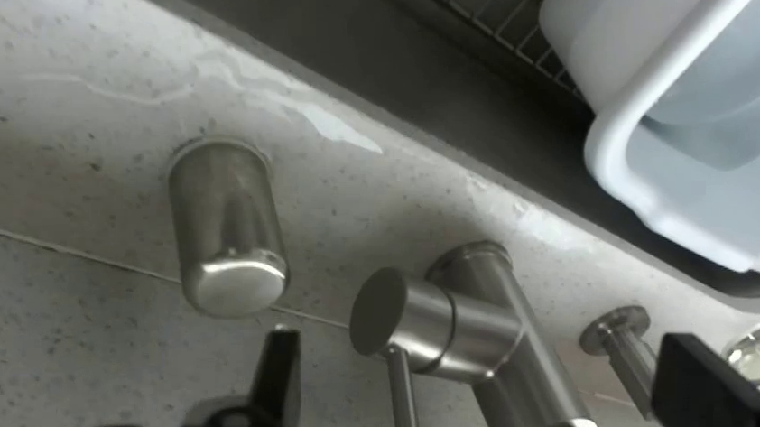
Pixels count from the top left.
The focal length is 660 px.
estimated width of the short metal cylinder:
0.040 metres
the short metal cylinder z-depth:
0.251 metres
